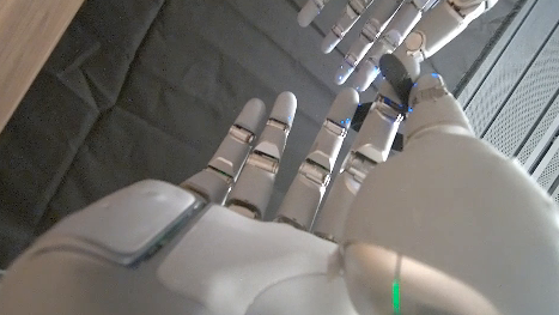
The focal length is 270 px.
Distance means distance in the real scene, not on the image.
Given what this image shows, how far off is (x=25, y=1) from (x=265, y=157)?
386mm

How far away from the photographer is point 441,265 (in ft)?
0.149

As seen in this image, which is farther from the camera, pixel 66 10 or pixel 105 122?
pixel 105 122

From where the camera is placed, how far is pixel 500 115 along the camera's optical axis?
127.8 cm

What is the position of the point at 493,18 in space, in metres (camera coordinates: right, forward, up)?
(0.649, 0.752, 0.388)

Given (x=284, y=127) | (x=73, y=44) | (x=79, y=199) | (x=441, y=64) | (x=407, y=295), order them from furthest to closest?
(x=441, y=64) → (x=79, y=199) → (x=73, y=44) → (x=284, y=127) → (x=407, y=295)

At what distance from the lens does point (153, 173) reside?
2.044ft

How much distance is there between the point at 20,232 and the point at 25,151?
156mm

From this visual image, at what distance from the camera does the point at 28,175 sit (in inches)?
21.81

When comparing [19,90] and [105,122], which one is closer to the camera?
[19,90]

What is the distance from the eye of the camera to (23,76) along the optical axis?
0.436 meters

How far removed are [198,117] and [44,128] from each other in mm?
267

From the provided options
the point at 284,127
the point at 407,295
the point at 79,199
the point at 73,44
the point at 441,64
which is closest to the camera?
the point at 407,295

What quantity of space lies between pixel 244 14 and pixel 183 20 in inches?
4.83

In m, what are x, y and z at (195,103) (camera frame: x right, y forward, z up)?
(-0.180, 0.607, 0.108)

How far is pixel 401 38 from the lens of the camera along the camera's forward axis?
0.225 m

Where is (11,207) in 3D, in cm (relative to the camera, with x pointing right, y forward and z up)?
(-50.6, 55.9, -9.0)

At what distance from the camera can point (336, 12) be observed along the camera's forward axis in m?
0.632

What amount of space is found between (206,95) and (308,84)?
0.242 metres

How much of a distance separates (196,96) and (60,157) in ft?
0.909

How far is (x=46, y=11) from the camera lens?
15.21 inches

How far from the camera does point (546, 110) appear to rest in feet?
3.744

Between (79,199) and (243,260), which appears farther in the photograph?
(79,199)
